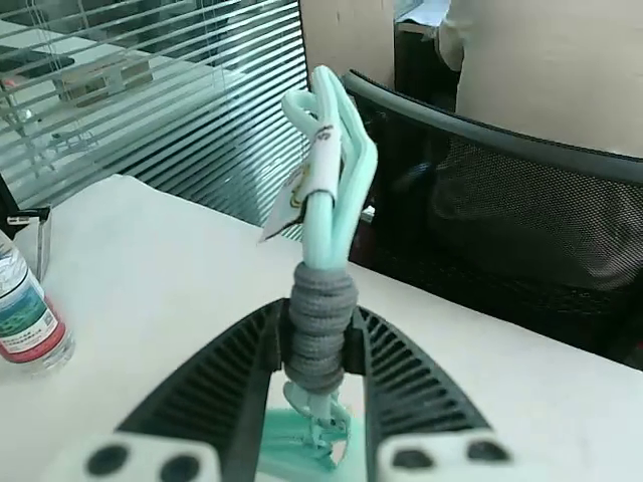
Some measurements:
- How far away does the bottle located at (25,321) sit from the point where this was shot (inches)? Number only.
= 16.6
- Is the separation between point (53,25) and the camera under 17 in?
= No
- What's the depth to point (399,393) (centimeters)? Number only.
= 9.7
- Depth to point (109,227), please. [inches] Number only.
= 26.2
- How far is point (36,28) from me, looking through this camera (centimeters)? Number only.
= 64.9
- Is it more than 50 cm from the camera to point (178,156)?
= Yes
